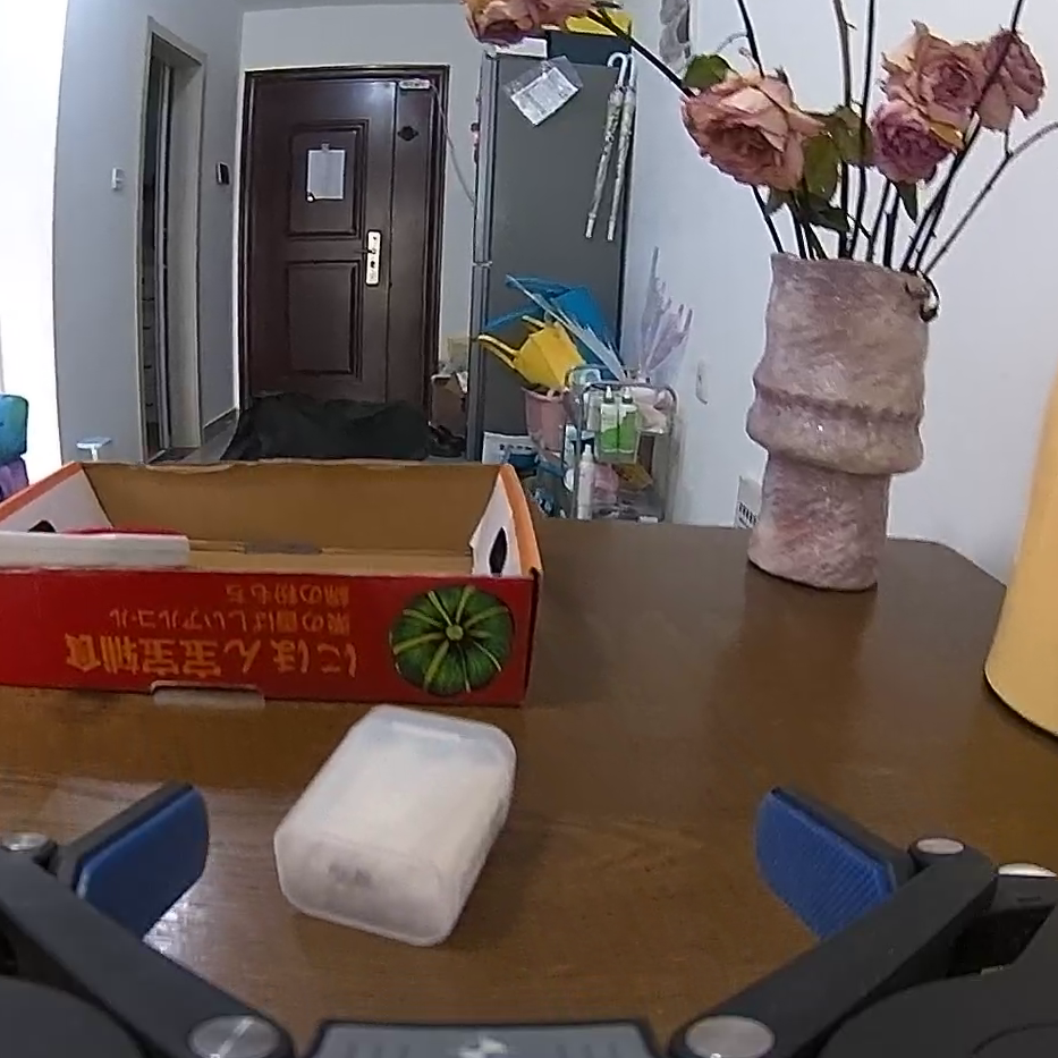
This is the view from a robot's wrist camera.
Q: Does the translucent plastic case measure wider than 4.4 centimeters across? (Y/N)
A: Y.
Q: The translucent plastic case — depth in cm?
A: Around 27.5 centimeters.
